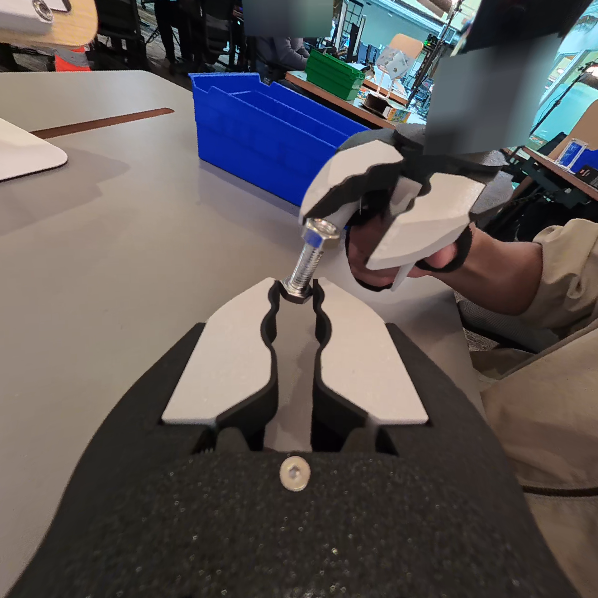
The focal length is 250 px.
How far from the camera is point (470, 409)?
6.5 cm

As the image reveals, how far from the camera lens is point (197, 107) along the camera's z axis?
346 mm

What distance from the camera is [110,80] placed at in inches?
19.21

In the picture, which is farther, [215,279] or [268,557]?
[215,279]

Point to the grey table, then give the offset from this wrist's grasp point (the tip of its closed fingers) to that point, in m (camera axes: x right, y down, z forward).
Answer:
(129, 258), offset (-0.158, -0.028, 0.092)

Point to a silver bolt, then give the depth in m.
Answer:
(306, 258), 0.120 m

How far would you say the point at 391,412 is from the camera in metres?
0.064

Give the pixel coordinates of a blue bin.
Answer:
[258,142]

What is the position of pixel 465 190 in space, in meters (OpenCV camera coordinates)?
(0.087, -0.057, 0.131)

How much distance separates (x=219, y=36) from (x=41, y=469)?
158.35 inches

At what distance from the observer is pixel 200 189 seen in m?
0.347

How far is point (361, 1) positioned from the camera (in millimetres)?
4731

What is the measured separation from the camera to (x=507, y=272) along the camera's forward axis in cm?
30.2

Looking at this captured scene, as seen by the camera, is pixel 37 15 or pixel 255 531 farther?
pixel 37 15

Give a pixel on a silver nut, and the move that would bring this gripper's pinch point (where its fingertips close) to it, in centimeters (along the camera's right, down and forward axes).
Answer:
[321,230], offset (1.1, -2.0, -3.5)

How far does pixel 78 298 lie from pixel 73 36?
24.7 centimetres

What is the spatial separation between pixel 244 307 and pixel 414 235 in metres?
0.078

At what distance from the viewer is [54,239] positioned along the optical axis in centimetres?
22.3

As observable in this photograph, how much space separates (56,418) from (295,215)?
1.116ft

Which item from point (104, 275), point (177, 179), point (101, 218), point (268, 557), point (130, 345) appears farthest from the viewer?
point (177, 179)

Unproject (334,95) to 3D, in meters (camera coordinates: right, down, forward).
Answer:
(0.196, -1.127, 1.389)
